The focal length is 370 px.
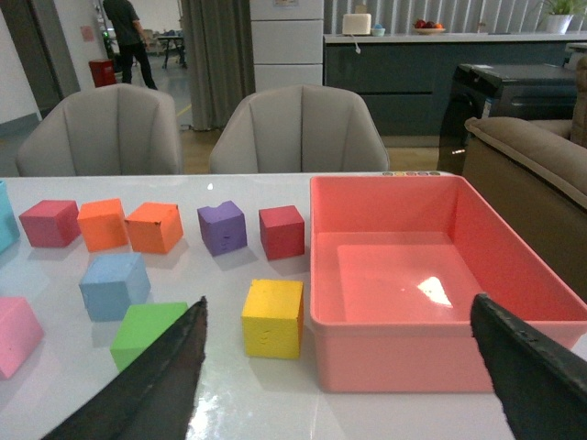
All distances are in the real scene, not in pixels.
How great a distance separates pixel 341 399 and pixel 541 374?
12.70 inches

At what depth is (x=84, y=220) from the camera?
568 millimetres

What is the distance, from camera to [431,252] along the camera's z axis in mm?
575

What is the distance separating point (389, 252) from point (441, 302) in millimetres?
123

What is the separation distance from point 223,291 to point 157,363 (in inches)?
17.60

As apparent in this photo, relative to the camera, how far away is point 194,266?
0.562 m

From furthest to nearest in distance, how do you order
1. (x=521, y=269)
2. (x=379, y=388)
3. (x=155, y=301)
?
(x=155, y=301) > (x=521, y=269) > (x=379, y=388)

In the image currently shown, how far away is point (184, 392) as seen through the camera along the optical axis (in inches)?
3.35

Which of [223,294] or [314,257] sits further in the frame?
[223,294]

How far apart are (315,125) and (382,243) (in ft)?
1.758

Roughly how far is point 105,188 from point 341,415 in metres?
0.733

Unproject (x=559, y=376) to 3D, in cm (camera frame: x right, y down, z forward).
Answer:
(5.1, 2.9, 6.9)

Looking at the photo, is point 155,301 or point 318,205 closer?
point 155,301

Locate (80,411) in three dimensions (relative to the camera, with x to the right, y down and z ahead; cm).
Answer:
(-3.8, 3.3, 6.4)

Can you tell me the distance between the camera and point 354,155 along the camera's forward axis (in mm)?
1002

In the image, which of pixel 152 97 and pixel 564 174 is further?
pixel 564 174

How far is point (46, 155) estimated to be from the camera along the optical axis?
39.02 inches

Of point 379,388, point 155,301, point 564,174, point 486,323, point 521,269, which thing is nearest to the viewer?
point 486,323

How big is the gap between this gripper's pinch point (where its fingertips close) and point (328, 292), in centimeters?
41.0

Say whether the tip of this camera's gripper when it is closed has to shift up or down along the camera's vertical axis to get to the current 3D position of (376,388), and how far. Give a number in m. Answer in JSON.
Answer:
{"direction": "down", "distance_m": 0.138}

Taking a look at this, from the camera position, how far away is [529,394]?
7.7 centimetres

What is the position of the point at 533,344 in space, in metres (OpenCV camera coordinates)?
(0.050, 0.025, 0.076)

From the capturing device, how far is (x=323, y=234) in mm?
630

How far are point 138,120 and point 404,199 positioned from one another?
774 millimetres

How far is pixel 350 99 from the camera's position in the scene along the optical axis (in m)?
1.013

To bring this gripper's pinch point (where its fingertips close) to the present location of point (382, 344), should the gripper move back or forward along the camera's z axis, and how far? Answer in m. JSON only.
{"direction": "forward", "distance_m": 0.220}

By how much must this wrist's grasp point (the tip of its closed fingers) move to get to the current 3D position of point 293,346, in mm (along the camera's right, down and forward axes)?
(-9, 109, 292)
